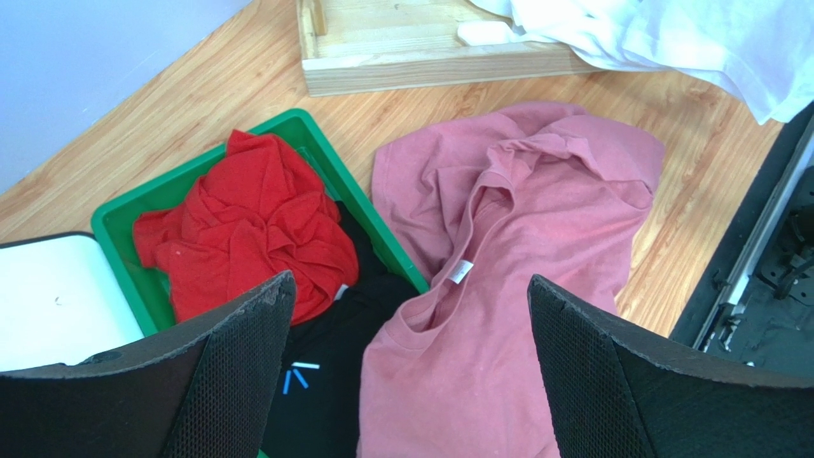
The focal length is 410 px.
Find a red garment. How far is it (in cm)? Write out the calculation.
Pixel: (252, 228)
Edge pixels: (175, 314), (322, 182)
Size in the image = sqrt((322 - 175)^2 + (314 - 182)^2) = 198 px
Real size ≈ 19.9 cm
Distance from the camera = focal length * real size / size in the image = 410 * 19.9 / 198 = 41.2 cm
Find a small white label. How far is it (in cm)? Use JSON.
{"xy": [465, 266], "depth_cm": 41.2}
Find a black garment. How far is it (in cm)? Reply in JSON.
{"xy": [312, 427], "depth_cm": 38.4}
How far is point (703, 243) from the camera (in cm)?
51.7
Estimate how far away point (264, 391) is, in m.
0.121
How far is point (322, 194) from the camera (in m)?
0.448
